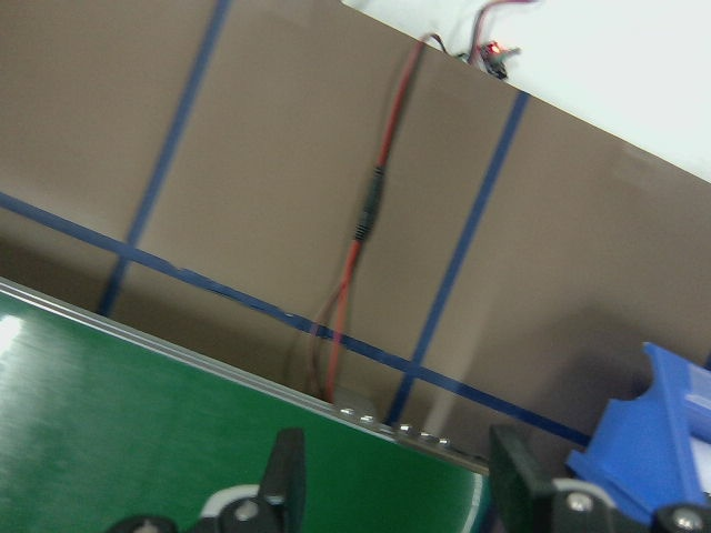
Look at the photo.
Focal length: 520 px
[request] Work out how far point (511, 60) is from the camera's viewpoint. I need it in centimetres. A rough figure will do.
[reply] 43 centimetres
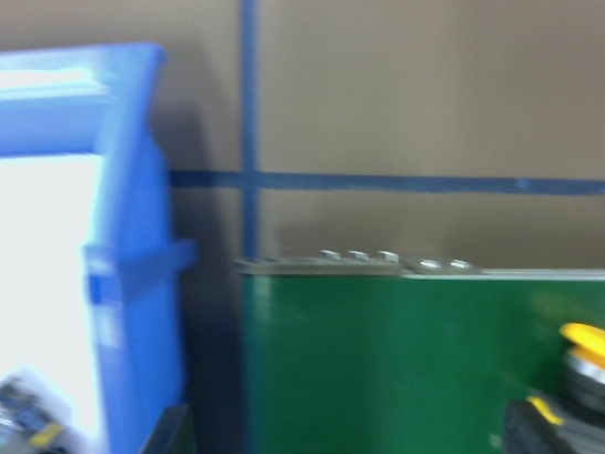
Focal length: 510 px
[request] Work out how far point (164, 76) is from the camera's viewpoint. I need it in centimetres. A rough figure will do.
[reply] 30 centimetres
